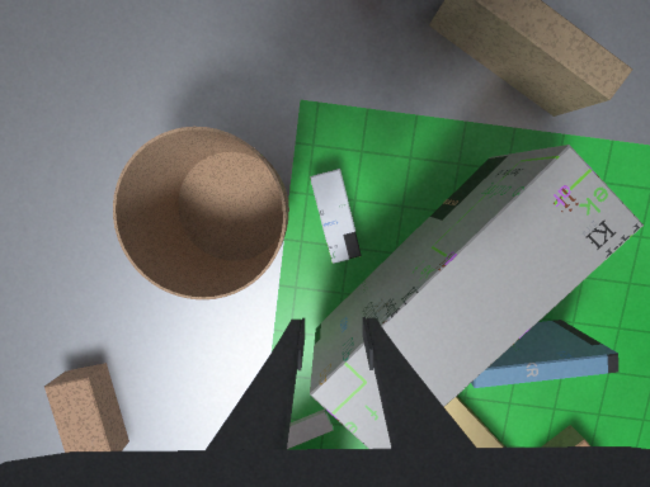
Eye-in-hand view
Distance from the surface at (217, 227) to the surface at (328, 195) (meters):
0.07 metres
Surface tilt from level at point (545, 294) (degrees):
0 deg
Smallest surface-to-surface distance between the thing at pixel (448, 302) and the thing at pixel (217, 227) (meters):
0.05 metres
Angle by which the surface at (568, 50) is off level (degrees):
0 deg
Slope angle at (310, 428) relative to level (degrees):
0 deg
